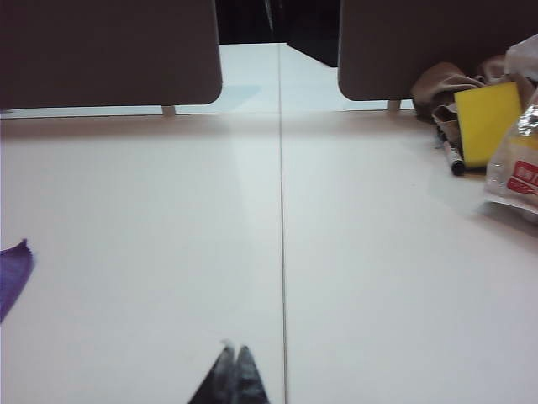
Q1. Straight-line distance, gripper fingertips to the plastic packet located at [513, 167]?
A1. From the fingertips, the distance to the plastic packet located at [513, 167] comes to 369 millimetres.

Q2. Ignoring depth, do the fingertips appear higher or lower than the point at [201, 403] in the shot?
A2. In the shot, the fingertips appear higher than the point at [201, 403].

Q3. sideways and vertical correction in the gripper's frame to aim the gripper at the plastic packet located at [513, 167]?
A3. To line the gripper up with the plastic packet located at [513, 167] in its own frame, it should move 233 millimetres right and 84 millimetres down.

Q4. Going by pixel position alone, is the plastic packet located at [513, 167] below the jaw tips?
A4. No.

